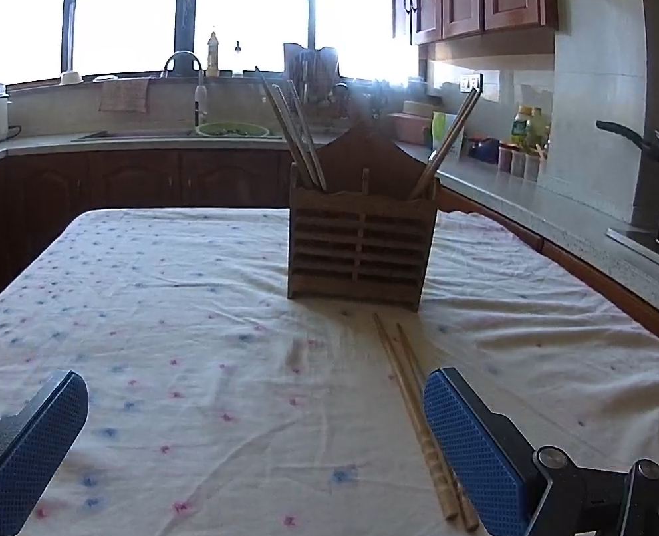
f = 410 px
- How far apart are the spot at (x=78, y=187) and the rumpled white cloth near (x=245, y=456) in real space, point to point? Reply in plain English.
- roughly 1.425 m
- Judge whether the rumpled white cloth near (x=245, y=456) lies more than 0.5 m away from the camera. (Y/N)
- N.
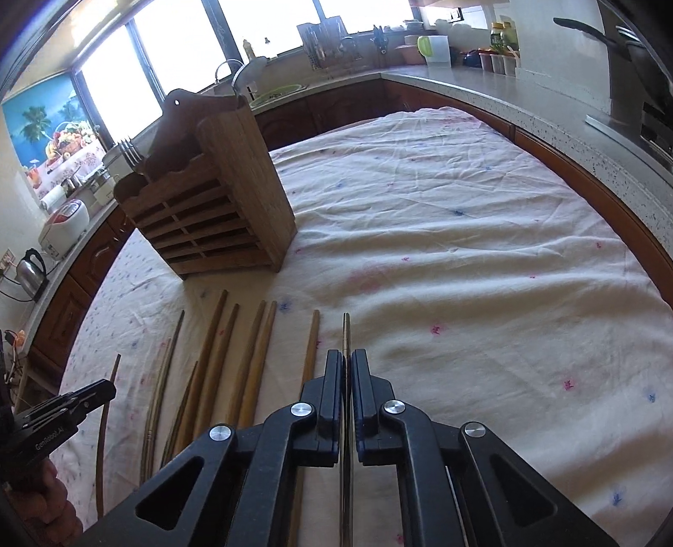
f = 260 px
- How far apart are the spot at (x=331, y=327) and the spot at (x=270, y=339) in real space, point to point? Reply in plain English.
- roughly 0.044 m
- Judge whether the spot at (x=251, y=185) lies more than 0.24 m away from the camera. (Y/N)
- N.
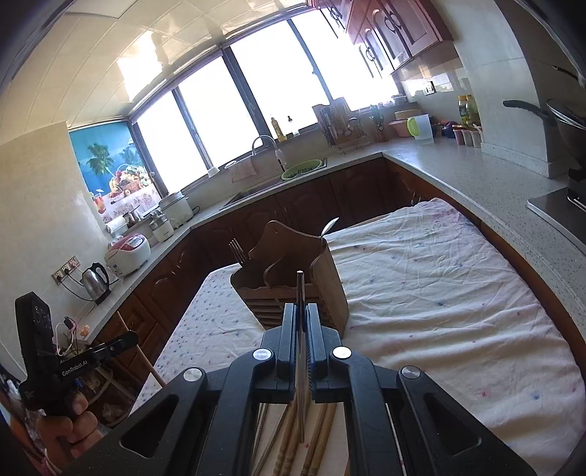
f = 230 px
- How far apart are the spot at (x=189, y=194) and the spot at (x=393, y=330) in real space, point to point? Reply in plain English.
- roughly 2.247 m
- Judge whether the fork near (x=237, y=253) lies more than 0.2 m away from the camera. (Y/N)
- Y.
